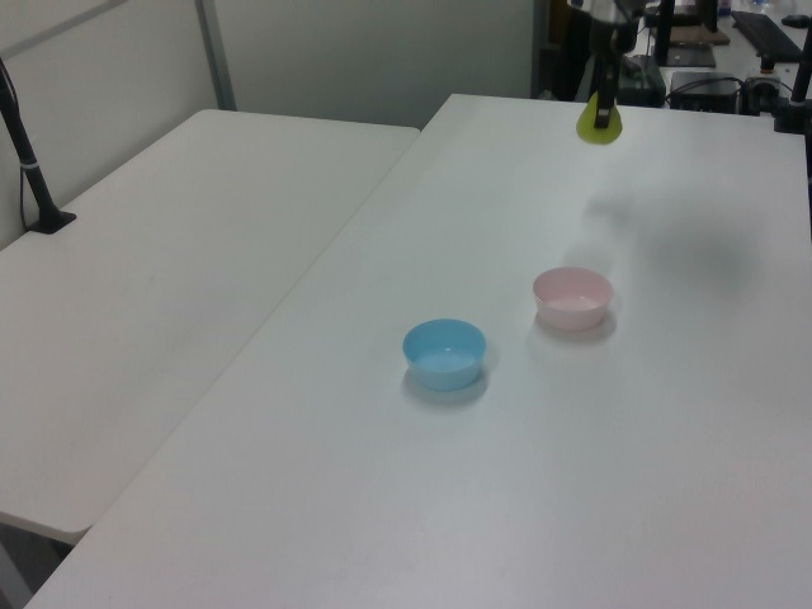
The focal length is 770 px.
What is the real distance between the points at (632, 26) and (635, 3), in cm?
16.9
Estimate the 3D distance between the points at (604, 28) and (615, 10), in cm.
3.9
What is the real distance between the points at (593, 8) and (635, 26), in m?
0.077
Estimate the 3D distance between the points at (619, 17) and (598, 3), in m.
0.041
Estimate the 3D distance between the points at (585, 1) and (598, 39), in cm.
6.3
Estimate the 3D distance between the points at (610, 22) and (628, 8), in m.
0.117
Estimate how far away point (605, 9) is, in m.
1.210
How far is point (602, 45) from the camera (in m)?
1.251
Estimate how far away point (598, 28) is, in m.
1.242
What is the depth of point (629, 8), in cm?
110.1
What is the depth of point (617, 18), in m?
1.212
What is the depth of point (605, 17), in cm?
121.7
